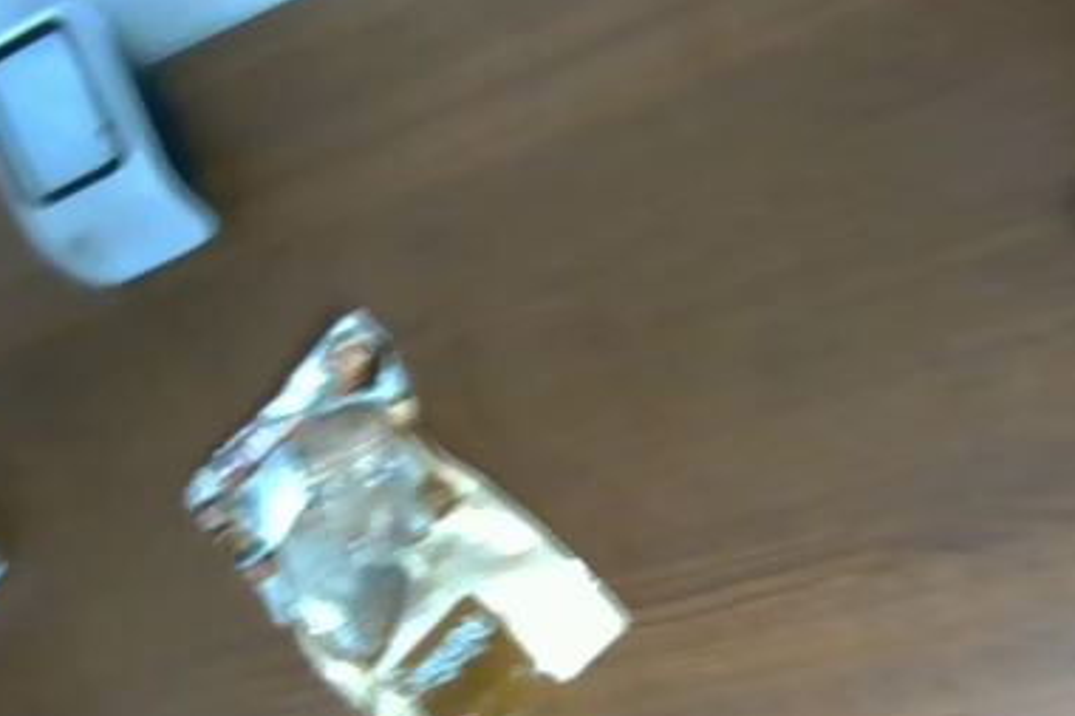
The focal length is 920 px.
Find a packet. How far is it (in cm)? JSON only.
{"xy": [442, 609], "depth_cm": 46.1}
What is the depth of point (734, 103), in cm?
48.1
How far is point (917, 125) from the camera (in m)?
0.455
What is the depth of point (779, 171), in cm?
47.1
